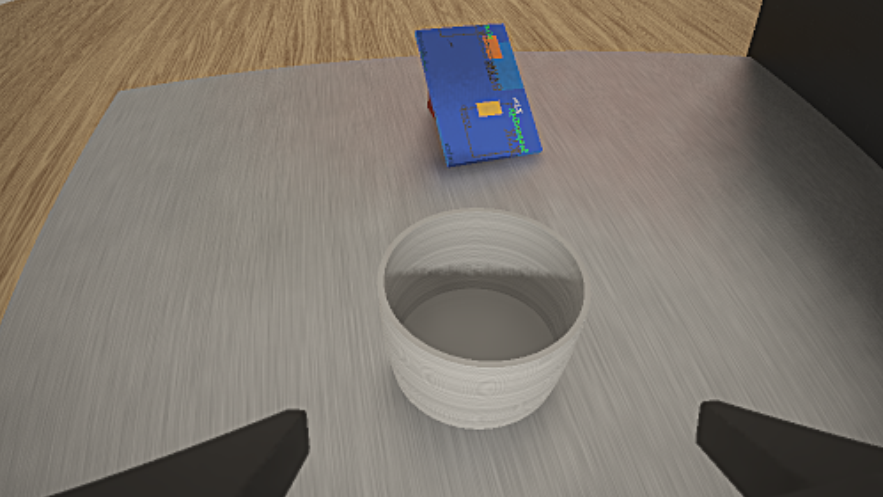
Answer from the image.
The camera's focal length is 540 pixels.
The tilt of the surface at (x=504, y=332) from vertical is 90 deg.
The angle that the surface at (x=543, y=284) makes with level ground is 86 deg.
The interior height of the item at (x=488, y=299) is 7.6cm.
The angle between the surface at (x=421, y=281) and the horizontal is 86 deg.
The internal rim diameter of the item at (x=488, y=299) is 12.5cm.
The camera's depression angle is 44 deg.
